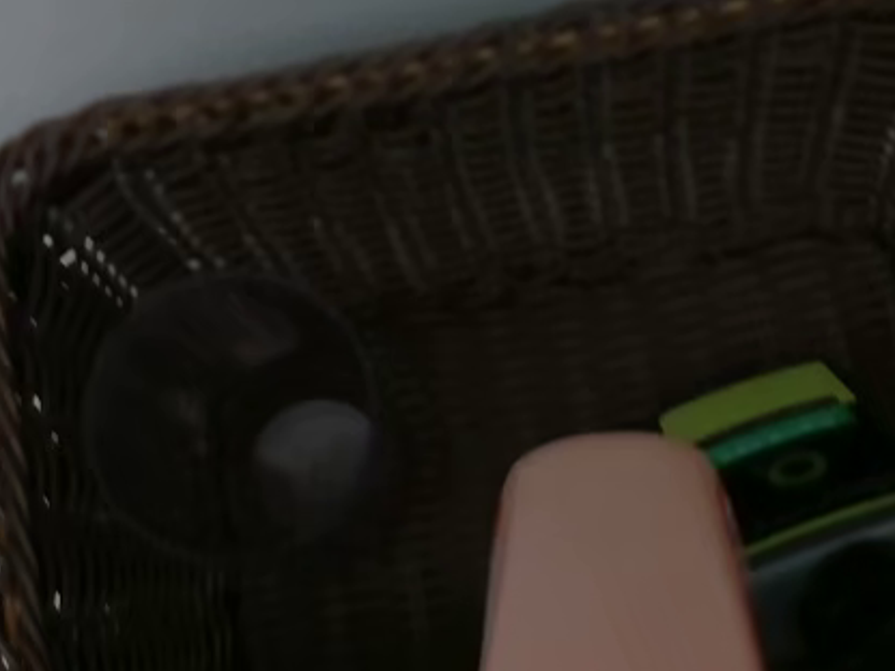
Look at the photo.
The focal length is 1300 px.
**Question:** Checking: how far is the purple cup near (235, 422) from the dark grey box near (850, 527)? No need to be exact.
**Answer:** 21 cm

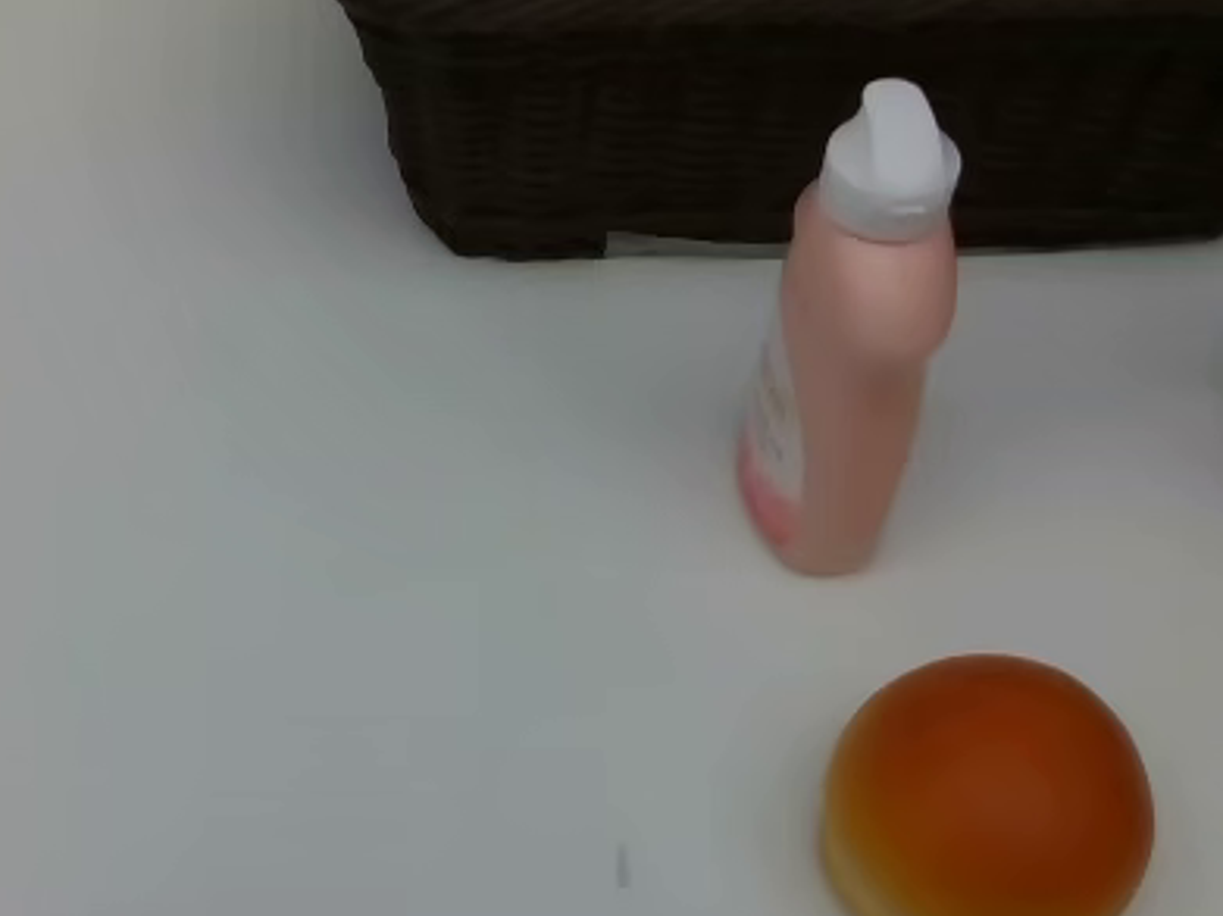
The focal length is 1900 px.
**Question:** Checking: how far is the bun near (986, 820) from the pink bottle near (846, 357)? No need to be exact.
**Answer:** 11 cm

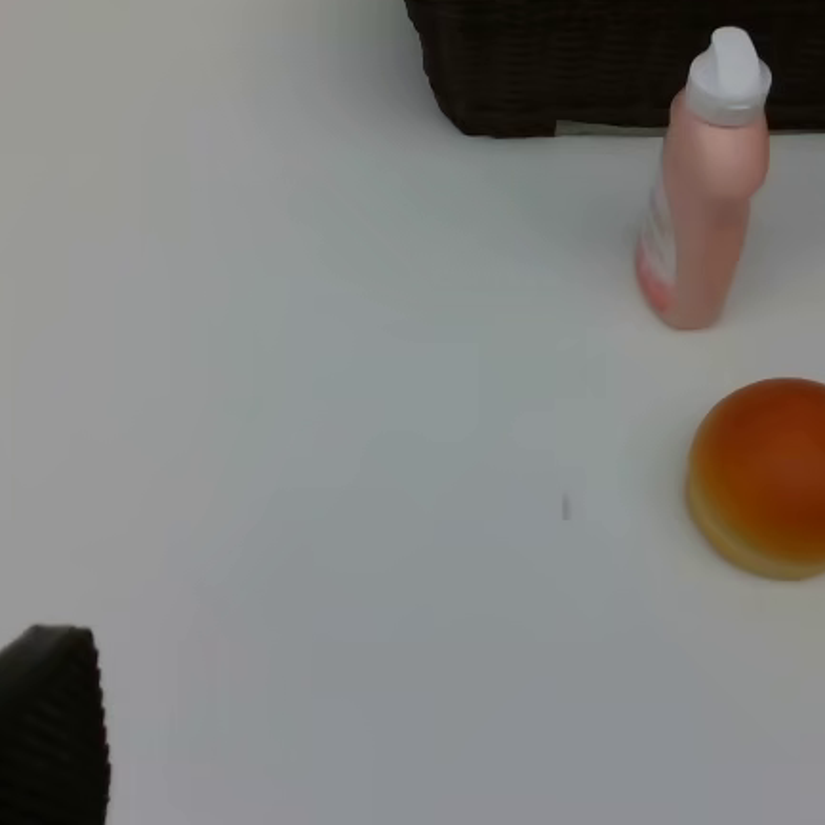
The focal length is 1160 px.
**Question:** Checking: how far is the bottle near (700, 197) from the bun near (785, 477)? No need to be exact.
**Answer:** 11 cm

